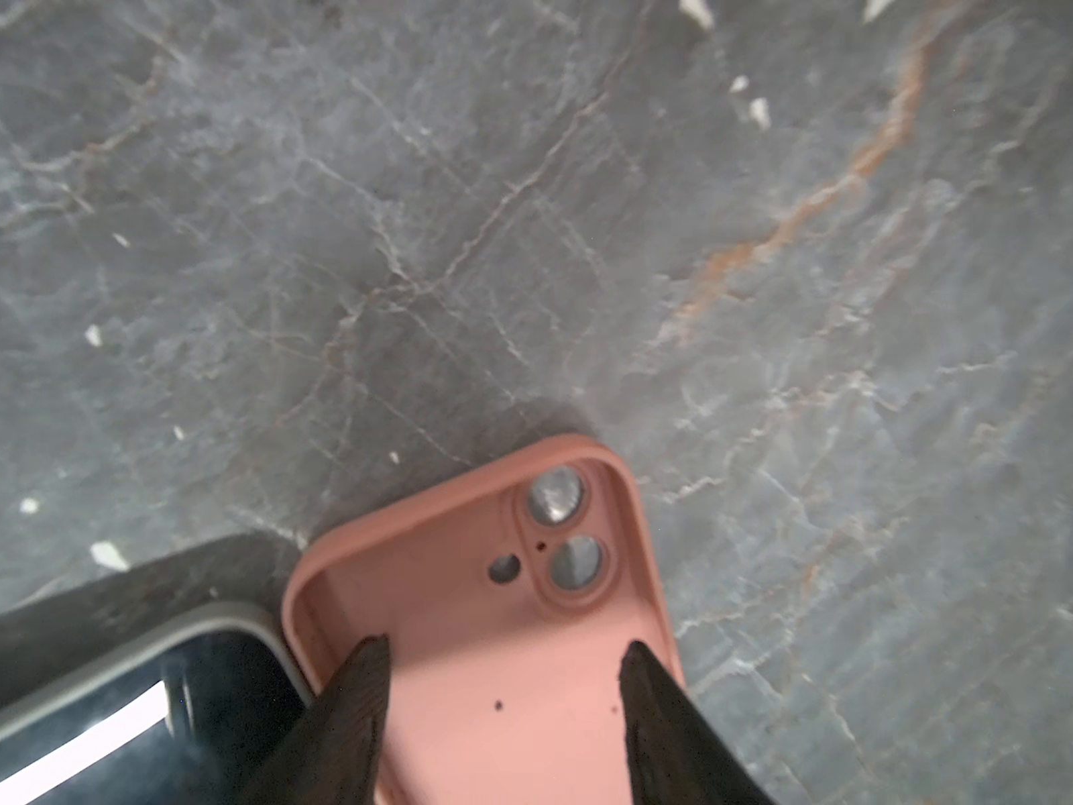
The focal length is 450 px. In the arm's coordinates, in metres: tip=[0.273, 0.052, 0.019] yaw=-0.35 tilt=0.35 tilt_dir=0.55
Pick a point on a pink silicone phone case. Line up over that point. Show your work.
Pink silicone phone case: at (503, 722)
Going straight down, the gripper lands at: (490, 625)
Error right in the picture ≈ 0.003 m
Error up in the picture ≈ -0.026 m
Picture right, in the arm's axes = (cos(yaw), sin(yaw)) = (cos(-0.35), sin(-0.35)) = (0.939, -0.343)
Picture up, in the arm's axes = (-sin(yaw), cos(yaw)) = (0.343, 0.939)
Move = error right × picture right + error up × picture up = 0.003 × (0.939, -0.343) + (-0.026) × (0.343, 0.939) = (-0.006, -0.025) m
Target = tip + move = (0.273, 0.052) + (-0.006, -0.025) = (0.267, 0.027) m
Length of the move = √((-0.006)² + (-0.025)²) = 0.026 m
Lined up before moving (within 0.02 m)? 0.026 ≥ 0.02, so no
